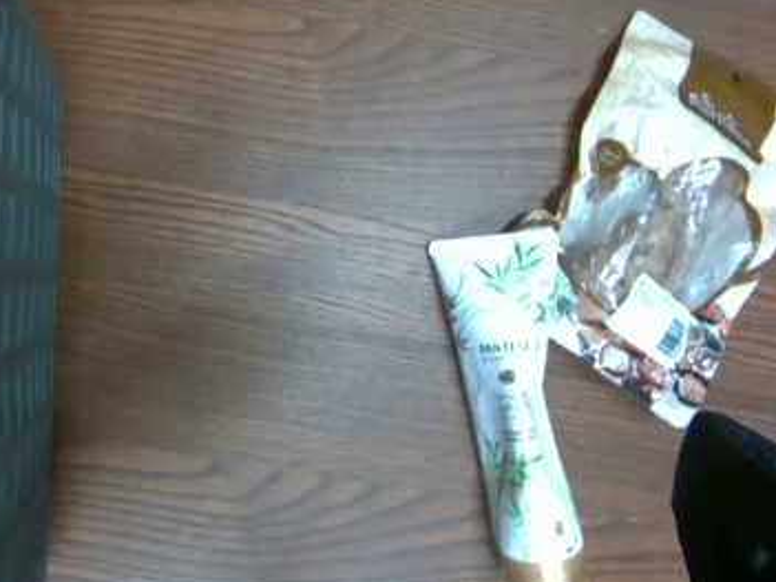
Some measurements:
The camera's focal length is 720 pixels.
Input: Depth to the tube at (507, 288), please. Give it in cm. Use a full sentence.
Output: The tube at (507, 288) is at a depth of 43.0 centimeters.
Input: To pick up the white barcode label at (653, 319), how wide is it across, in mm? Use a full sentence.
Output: The white barcode label at (653, 319) measures 46 millimeters across.
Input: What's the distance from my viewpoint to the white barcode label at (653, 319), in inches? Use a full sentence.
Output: The camera sees the white barcode label at (653, 319) at a depth of 17.1 inches.
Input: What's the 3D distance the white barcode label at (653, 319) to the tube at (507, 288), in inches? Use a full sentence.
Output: The real-world distance between the white barcode label at (653, 319) and the tube at (507, 288) is approximately 3.6 inches.
